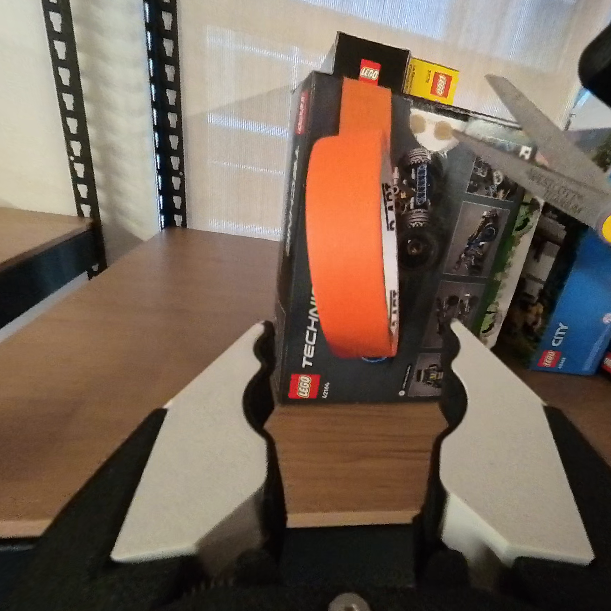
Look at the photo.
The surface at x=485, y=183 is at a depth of 8.8 in.
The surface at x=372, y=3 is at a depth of 25.0 in.
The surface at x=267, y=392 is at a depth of 4.1 in.
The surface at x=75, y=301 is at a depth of 15.3 in.
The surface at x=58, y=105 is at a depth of 25.7 in.
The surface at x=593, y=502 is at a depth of 2.2 in.
